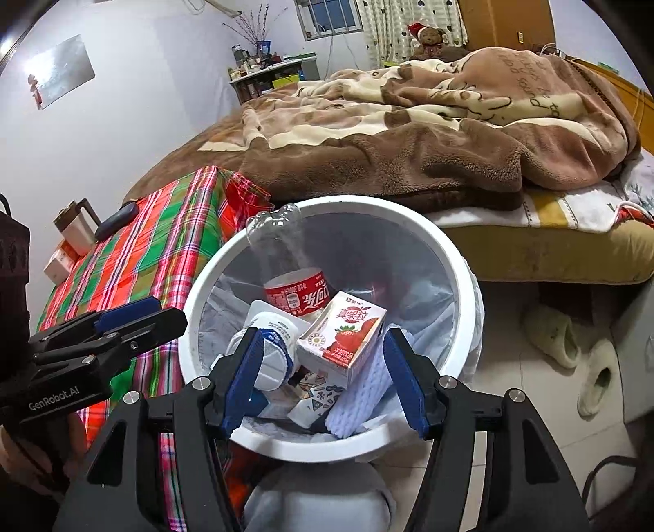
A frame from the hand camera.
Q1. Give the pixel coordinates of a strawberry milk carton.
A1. 348,332

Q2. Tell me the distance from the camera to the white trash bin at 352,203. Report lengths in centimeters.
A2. 24.8 cm

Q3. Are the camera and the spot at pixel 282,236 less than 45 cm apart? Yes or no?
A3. yes

